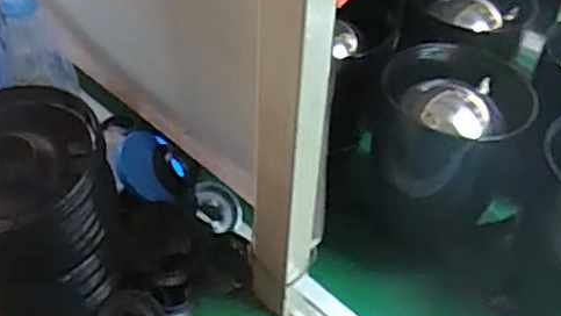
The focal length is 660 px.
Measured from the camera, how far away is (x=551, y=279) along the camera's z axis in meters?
0.60

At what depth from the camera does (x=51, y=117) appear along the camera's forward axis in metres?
0.53

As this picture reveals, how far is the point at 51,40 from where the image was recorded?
734 mm

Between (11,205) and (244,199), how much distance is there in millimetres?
218

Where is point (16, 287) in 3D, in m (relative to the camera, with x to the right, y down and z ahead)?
(-0.203, 0.099, 0.515)

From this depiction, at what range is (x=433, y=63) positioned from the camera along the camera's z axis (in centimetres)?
62.7

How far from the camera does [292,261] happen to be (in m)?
0.57

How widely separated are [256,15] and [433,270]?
328 millimetres

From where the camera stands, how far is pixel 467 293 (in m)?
0.65

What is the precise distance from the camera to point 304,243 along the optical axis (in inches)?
22.55

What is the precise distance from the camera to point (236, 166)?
61.7cm

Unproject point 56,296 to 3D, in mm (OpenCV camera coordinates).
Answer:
(-174, 107, 521)

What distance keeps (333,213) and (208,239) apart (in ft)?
0.50

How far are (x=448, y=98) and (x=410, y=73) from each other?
0.05m

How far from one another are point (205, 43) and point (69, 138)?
0.15m

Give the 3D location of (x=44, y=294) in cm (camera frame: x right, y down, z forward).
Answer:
(-18.2, 10.5, 51.9)

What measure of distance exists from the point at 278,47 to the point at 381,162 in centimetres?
26.6

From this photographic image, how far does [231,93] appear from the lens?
58.7cm
